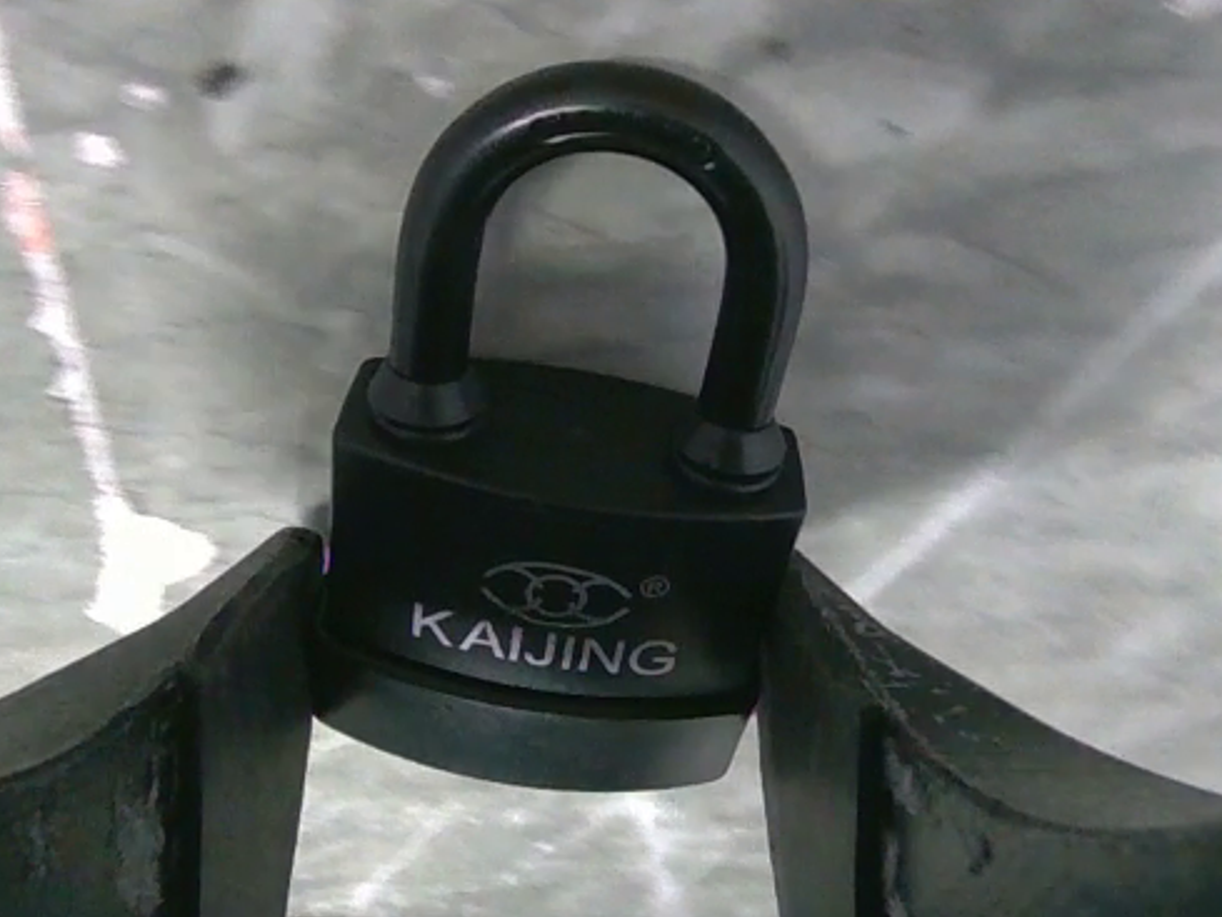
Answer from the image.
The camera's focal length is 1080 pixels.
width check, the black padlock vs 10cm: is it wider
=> no
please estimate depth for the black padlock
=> 11.5cm
